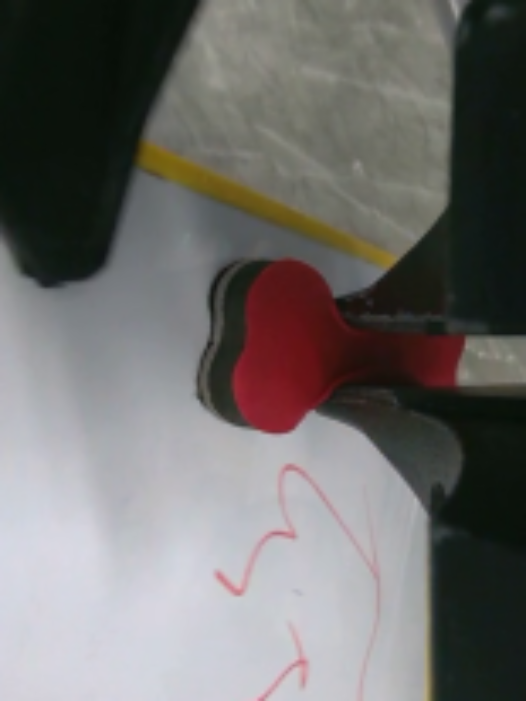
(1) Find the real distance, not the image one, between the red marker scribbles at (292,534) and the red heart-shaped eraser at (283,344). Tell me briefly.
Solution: Roughly 6.1 centimetres in a straight line.
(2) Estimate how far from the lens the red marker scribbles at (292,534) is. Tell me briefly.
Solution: 15.6 centimetres or so.
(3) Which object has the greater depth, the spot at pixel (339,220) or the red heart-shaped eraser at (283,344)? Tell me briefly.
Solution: Farther: the spot at pixel (339,220)
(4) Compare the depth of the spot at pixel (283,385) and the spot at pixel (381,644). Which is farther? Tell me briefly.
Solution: The spot at pixel (381,644).
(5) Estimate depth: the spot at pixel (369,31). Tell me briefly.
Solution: Estimated at 28.6 centimetres.
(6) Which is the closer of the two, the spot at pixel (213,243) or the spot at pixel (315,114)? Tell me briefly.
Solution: The spot at pixel (213,243), it seems.
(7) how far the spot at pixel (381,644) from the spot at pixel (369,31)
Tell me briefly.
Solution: Roughly 27.8 centimetres.
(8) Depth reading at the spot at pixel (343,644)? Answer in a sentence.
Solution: The camera is 17.0 centimetres from the spot at pixel (343,644).
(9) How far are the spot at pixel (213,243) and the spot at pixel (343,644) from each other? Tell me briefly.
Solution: About 12.2 centimetres, straight-line.
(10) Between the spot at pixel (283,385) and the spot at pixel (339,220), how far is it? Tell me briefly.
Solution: About 16.7 centimetres, straight-line.
